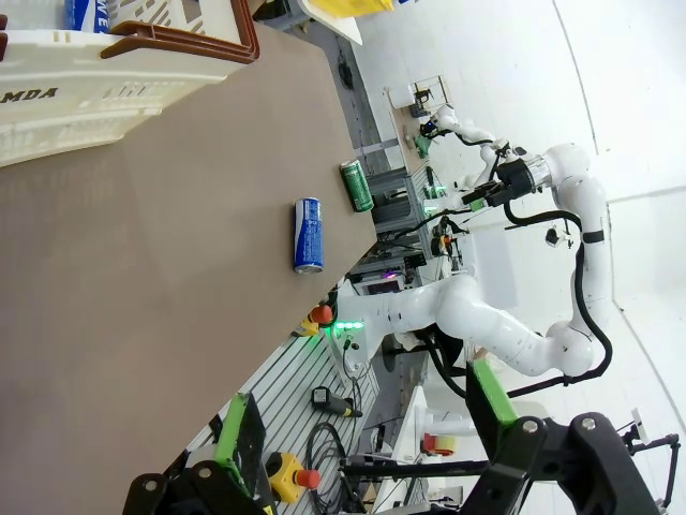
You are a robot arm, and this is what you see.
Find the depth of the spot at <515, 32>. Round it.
Approximately 328 centimetres.
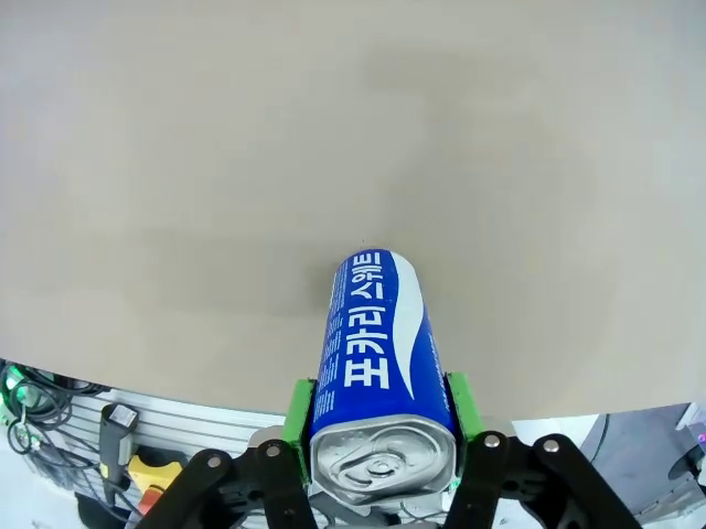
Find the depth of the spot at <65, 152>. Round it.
Approximately 20 centimetres.
